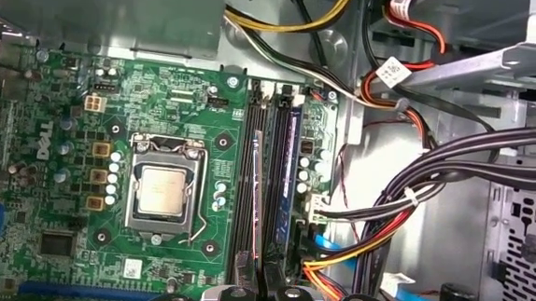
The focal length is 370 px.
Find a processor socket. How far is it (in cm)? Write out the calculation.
Position in the image: (167, 174)
Edge pixels: (162, 236), (169, 136)
Span in the image = sqrt((169 - 162)**2 + (236 - 136)**2) = 100 px
Actual span ~ 7.0 cm
Distance from the camera = focal length * actual span / span in the image = 370 * 7.0 / 100 = 25.9 cm
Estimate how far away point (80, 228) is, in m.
0.252
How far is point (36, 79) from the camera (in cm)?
25.3
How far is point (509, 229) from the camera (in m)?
0.288
